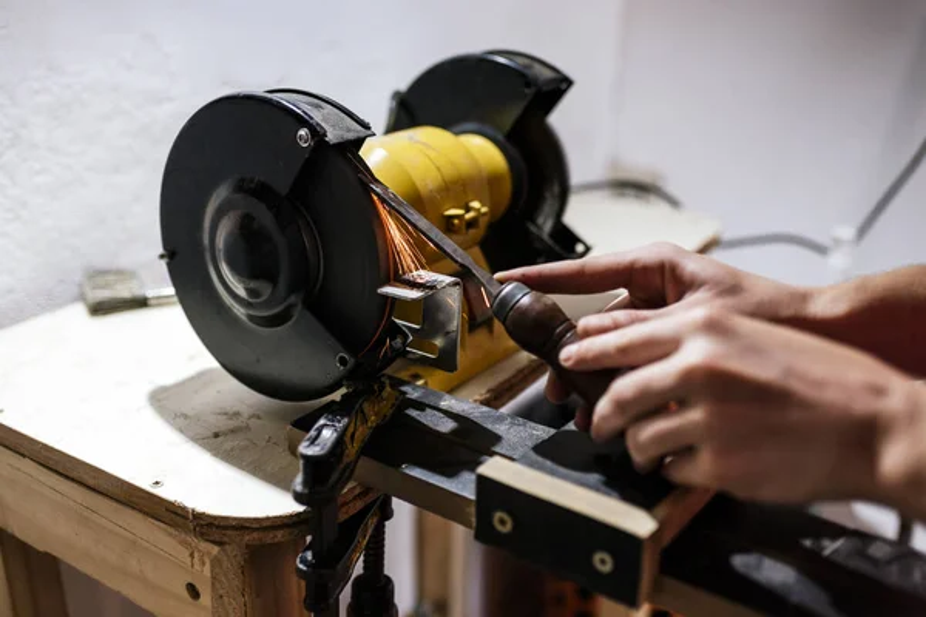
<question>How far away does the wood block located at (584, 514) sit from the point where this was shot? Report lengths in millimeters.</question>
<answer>about 629 millimeters</answer>
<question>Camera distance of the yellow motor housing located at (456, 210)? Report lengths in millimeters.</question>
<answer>about 879 millimeters</answer>
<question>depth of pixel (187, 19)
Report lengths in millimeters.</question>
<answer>about 1037 millimeters</answer>
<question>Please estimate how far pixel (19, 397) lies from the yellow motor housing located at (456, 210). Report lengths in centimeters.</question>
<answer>about 31.9 centimeters</answer>
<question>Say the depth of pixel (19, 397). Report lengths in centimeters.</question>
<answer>about 84.7 centimeters</answer>
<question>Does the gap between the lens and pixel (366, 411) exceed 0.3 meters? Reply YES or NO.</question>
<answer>YES</answer>
